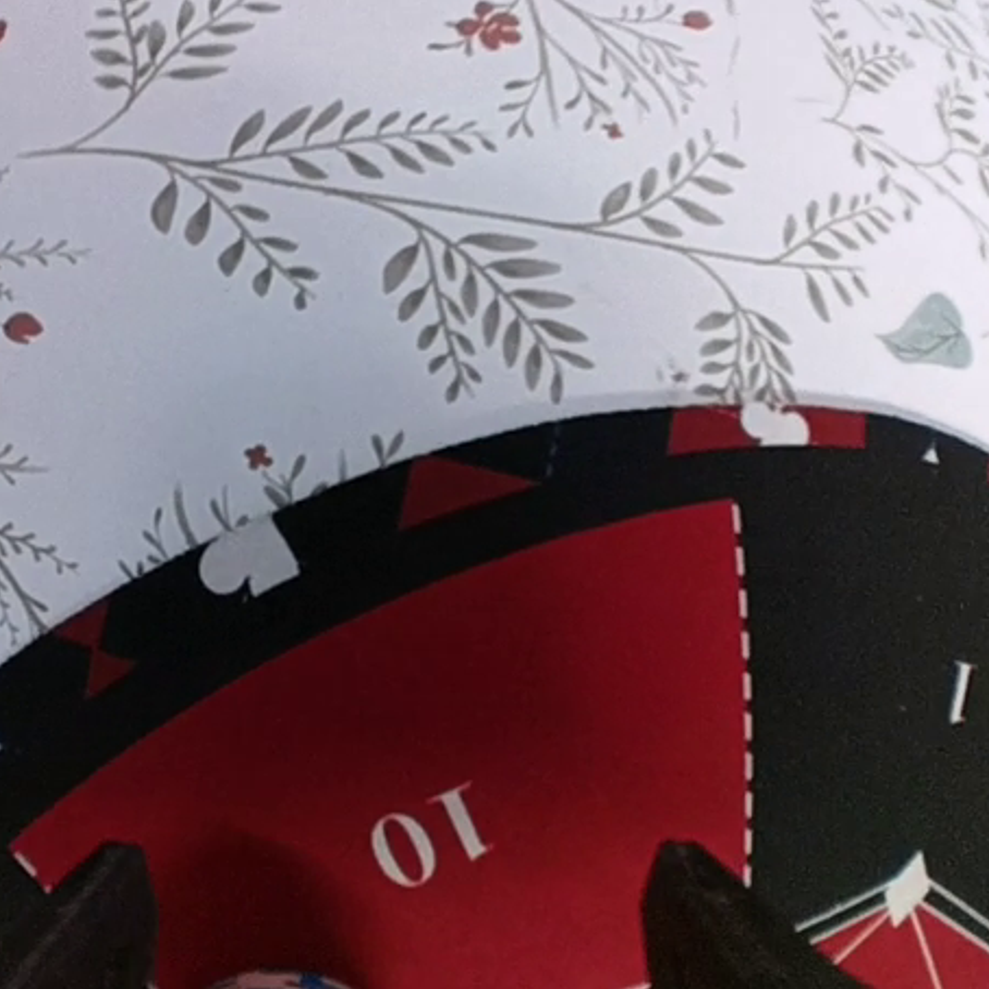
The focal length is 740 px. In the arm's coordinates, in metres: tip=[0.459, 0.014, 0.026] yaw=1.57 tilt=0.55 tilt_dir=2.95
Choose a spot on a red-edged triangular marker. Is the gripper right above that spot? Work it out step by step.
Red-edged triangular marker: pixel (443, 486)
Where the gripper would land: (386, 841)
Offset right in the picture ≈ 0.008 m
Offset up in the picture ≈ 0.057 m
Picture right, in the arm's axes = (cos(yaw), sin(yaw)) = (cos(1.57), sin(1.57)) = (0.001, 1.000)
Picture up, in the arm's axes = (-sin(yaw), cos(yaw)) = (-1.000, 0.001)
Move = offset right × picture right + offset up × picture up = 0.008 × (0.001, 1.000) + 0.057 × (-1.000, 0.001) = (-0.057, 0.008) m
New position = tip + move = (0.459, 0.014) + (-0.057, 0.008) = (0.402, 0.022) m
Distance to move = √((-0.057)² + 0.008²) = 0.058 m
Lined up (within 0.02 m)? 0.058 ≥ 0.02, so no
